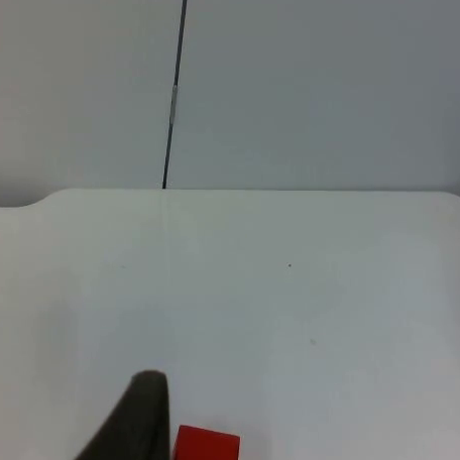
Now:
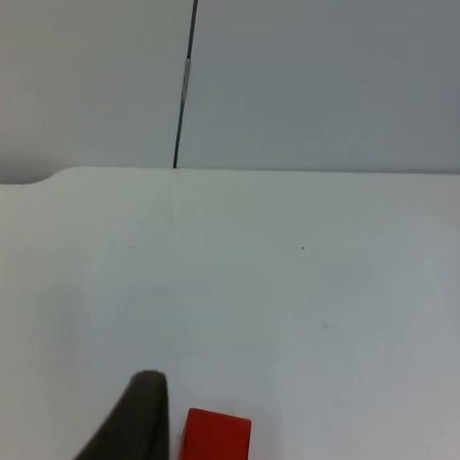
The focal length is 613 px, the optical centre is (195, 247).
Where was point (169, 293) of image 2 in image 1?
[160, 311]
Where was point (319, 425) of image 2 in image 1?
[307, 439]
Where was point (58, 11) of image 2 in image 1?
[48, 41]
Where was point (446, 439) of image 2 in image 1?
[431, 451]
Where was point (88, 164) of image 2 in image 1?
[79, 186]
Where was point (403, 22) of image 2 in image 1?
[381, 48]
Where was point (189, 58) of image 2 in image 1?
[176, 84]
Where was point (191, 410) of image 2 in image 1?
[181, 426]
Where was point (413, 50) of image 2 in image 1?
[392, 74]
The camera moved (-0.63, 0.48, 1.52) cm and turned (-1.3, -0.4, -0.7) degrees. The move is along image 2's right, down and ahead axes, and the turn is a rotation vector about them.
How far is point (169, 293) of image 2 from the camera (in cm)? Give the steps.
Same point in image 1: (160, 311)
Lens distortion: small
With the camera's turn undone = (160, 311) rotated by (1.3, 0.4, 0.7) degrees = (164, 297)
Shift in x = 164 - 169 = -5 px, too small to triangulate
Depth ≈ 58.6 cm
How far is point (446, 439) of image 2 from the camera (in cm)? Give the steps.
Same point in image 1: (431, 451)
Lens distortion: small
With the camera's turn undone = (431, 451) rotated by (1.3, 0.4, 0.7) degrees = (432, 439)
Shift in x = 432 - 446 = -14 px
Pixels from centre = 432 - 195 = 237 px
Depth = (focal length · move right - pixels from centre · move ahead) / shift = (613 · (-0.63) - 237 · 1.52) / (-14) = (-386.19 - 360.24) / (-14) = -746.43 / (-14) = 53.3 cm
